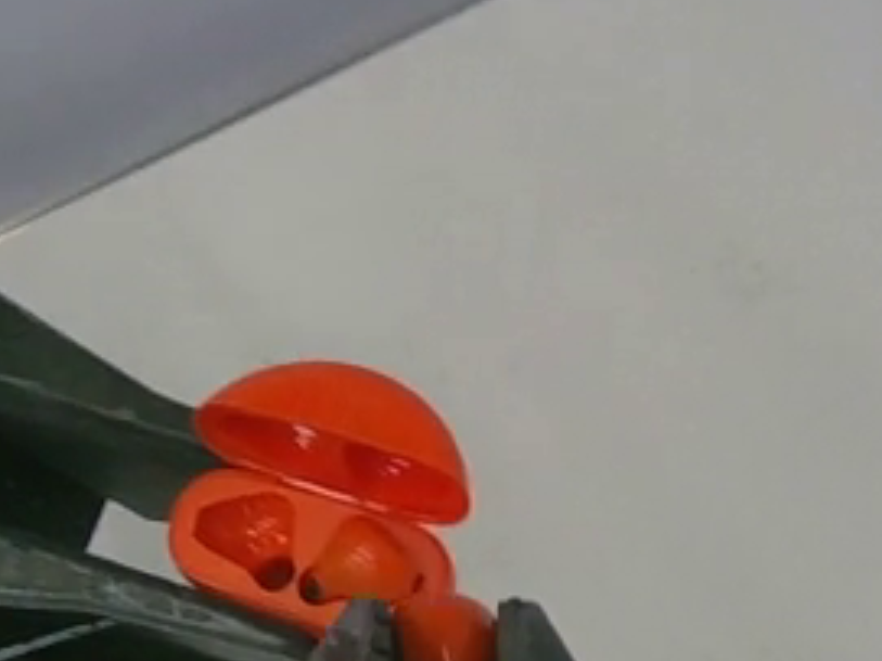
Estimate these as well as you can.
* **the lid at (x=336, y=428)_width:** 21 mm
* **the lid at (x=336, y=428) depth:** 200 mm
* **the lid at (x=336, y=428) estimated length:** 40 mm
